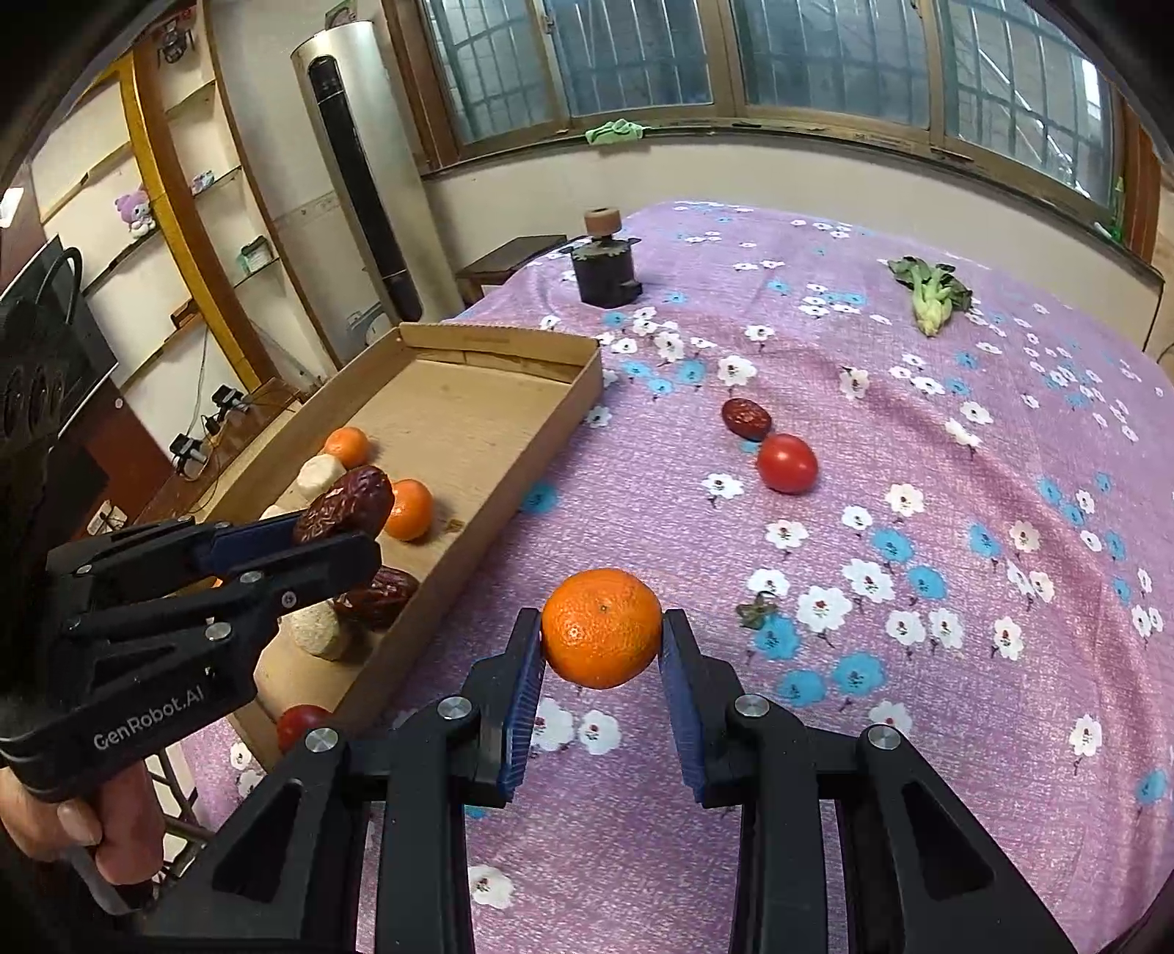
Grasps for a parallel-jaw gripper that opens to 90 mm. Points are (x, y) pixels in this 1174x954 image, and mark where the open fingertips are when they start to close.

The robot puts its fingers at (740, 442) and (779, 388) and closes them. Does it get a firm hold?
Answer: No

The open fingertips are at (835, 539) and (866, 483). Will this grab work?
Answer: No

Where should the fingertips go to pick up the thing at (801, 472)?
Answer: [[754, 514], [812, 443]]

